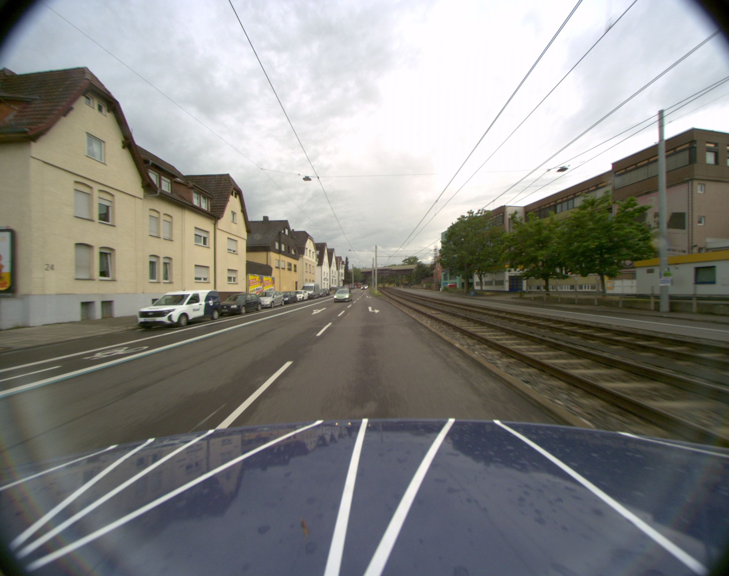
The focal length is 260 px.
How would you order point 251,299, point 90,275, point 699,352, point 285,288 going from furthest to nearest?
point 285,288
point 251,299
point 90,275
point 699,352

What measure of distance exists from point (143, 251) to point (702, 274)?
3967 centimetres

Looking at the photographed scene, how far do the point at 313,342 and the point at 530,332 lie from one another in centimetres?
844

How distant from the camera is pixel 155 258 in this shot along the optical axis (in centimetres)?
1791

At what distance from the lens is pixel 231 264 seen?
26.3m

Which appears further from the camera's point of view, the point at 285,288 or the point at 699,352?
the point at 285,288

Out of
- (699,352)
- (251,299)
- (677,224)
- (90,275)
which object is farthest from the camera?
(677,224)

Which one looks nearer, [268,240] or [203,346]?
[203,346]

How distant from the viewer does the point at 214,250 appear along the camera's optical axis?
2384 centimetres

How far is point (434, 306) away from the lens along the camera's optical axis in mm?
24028

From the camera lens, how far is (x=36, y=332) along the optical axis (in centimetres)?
1090

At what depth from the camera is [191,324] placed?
13764 millimetres

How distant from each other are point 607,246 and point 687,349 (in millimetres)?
15481

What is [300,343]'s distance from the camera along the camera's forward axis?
8171mm

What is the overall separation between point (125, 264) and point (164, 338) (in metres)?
9.23

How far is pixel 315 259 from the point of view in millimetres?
60799

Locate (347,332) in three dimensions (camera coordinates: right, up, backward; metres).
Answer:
(-0.72, -1.60, -9.84)

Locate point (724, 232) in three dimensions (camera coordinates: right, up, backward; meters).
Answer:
(35.80, 5.79, -25.59)

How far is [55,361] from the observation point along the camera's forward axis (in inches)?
275

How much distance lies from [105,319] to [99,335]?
4.69 meters

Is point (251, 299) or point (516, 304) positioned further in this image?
point (516, 304)

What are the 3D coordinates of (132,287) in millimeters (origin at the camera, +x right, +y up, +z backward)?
(-14449, 187, -15858)

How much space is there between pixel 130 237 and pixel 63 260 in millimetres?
3800
